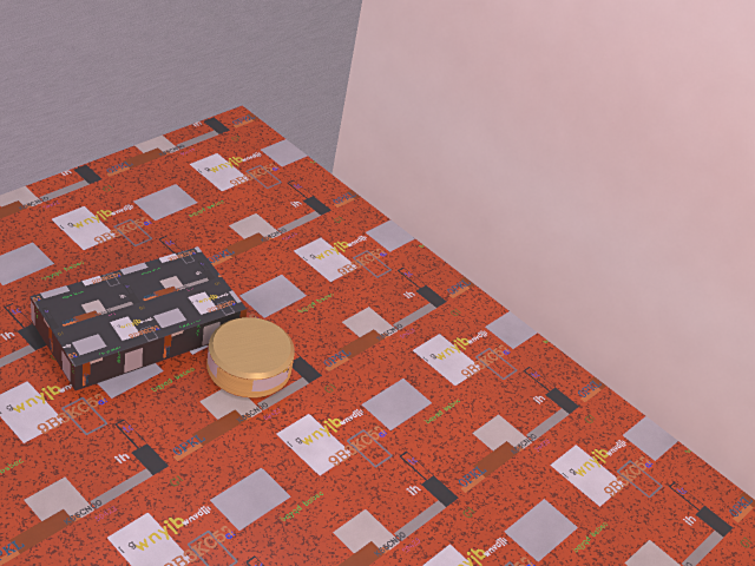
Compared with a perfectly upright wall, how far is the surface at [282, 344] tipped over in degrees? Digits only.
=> 89
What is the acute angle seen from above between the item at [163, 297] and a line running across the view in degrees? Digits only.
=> 35
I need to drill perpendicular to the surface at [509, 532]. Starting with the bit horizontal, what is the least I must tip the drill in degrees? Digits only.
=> 90
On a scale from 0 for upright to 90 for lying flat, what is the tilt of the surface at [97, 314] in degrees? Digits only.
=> 90
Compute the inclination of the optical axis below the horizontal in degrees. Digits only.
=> 41
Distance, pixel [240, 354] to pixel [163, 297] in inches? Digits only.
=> 4
